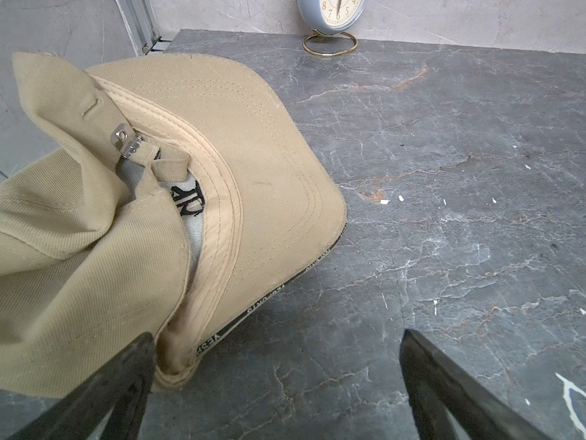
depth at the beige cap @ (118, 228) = 0.133 m
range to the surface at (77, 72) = 0.144 m
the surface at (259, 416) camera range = 0.125 m
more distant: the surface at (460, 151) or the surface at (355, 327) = the surface at (460, 151)
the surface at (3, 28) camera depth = 0.201 m
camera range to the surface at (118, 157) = 0.172 m
